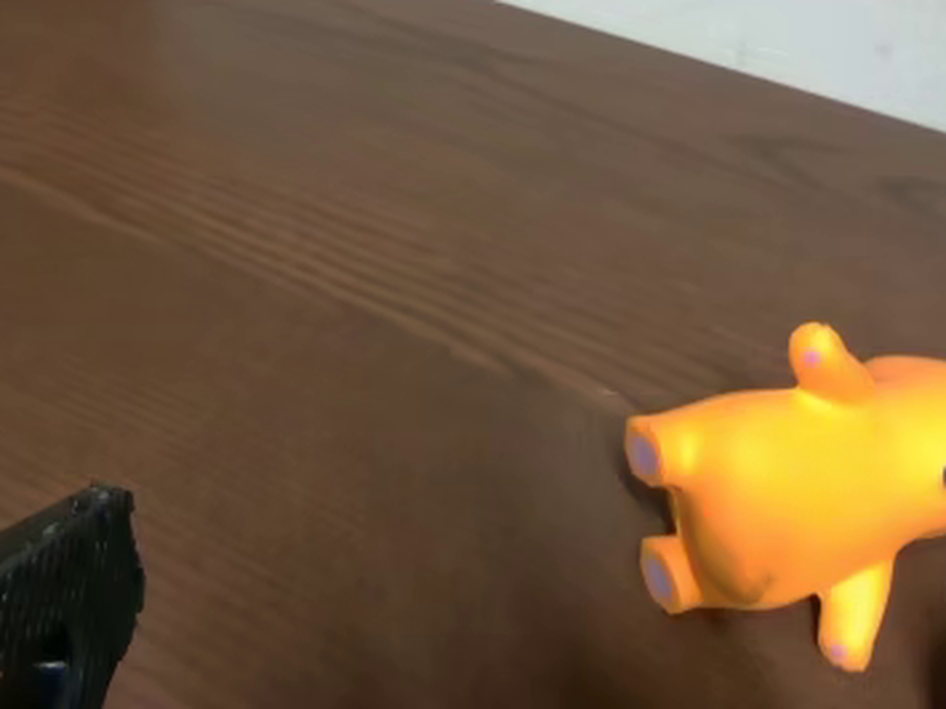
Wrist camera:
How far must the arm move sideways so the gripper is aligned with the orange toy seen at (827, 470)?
Relative to the jaws, the side-to-side position of the orange toy seen at (827, 470) is 82 mm right.
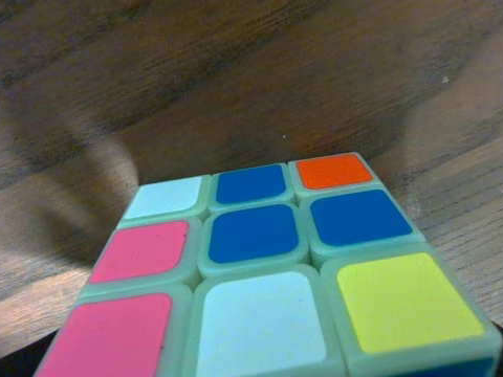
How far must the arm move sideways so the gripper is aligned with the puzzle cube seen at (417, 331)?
Relative to the jaws, the side-to-side position of the puzzle cube seen at (417, 331) is 18 mm right.
